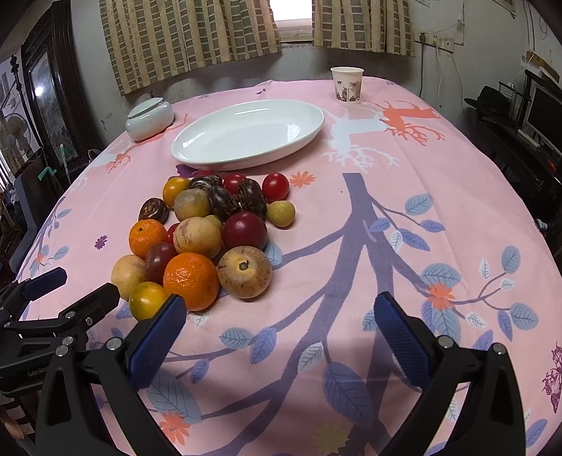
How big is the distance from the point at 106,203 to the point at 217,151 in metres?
0.220

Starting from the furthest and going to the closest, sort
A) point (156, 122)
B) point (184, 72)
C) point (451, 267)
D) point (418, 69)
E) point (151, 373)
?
point (184, 72), point (418, 69), point (156, 122), point (451, 267), point (151, 373)

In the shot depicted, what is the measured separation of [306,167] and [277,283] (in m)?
0.166

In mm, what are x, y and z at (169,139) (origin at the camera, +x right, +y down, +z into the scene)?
(-240, -192, 419)

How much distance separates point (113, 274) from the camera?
0.562 ft

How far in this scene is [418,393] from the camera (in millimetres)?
103

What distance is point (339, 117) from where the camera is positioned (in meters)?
0.385

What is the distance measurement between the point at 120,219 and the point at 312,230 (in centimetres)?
27.8

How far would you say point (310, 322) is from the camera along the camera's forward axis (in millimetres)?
157

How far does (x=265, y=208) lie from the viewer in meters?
0.219

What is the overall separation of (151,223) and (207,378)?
161 mm

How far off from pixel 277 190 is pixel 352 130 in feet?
0.665

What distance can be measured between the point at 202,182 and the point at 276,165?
106 millimetres

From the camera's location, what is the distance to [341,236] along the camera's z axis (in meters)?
0.207

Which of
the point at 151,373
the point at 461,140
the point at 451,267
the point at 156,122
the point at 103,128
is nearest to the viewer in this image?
the point at 151,373

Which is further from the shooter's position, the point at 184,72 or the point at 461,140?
the point at 184,72

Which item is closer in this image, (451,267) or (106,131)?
(451,267)

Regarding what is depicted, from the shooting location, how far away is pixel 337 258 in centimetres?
19.1

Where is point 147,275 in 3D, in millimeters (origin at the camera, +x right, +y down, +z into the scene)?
(-118, 42, 171)

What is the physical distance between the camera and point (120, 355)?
0.055 m

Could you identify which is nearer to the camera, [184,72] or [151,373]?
[151,373]

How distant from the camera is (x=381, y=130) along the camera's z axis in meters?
0.326

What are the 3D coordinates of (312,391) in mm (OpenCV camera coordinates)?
(21, 110, 121)
